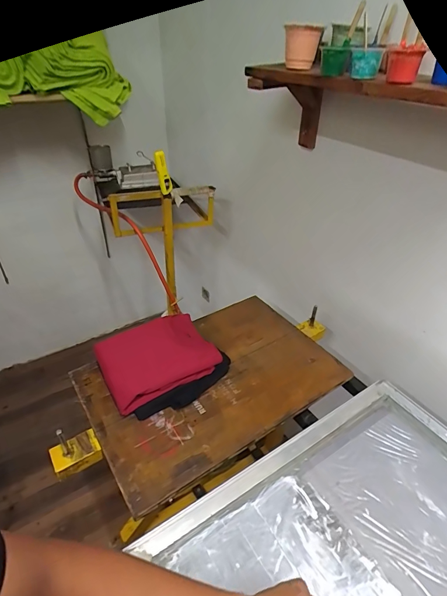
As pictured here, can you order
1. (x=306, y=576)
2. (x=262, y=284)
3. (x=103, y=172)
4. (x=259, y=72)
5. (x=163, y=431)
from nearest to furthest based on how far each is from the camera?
(x=306, y=576), (x=163, y=431), (x=259, y=72), (x=103, y=172), (x=262, y=284)

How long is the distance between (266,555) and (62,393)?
5.179ft

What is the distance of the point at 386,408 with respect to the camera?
0.82 meters

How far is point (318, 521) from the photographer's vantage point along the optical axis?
629 millimetres

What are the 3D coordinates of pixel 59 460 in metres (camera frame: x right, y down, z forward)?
(-0.333, 0.332, 0.720)

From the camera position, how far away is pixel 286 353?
959 mm

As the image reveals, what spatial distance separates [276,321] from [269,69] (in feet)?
2.20

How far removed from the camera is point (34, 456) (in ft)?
5.21

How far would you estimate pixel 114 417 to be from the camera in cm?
78.4

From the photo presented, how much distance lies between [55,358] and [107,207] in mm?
1054

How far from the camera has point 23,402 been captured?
5.897 feet

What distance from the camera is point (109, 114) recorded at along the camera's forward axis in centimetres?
146.7

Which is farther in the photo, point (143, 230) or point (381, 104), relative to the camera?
point (143, 230)

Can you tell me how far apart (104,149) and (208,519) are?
1.58m

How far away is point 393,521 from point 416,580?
87mm

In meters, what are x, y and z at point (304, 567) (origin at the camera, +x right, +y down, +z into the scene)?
(0.131, 0.435, 0.571)

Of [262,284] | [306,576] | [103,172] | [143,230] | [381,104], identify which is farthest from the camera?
[262,284]

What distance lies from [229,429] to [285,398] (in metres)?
0.16

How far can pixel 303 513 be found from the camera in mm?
637

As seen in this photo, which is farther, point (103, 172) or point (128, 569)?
point (103, 172)

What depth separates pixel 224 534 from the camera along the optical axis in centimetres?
60.6

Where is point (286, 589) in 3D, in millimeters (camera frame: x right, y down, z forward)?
(79, 363, 441)

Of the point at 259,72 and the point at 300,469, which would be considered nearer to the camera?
the point at 300,469
